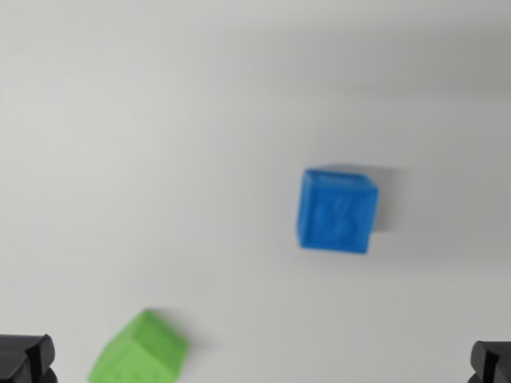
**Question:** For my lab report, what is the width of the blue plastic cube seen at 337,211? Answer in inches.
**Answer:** 2.3 inches

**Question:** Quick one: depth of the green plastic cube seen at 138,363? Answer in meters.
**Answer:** 0.432 meters

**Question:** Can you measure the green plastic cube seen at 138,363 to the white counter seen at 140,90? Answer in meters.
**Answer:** 0.224 meters

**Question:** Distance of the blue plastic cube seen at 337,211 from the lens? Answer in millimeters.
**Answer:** 404 millimeters

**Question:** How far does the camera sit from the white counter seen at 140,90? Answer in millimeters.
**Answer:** 426 millimeters

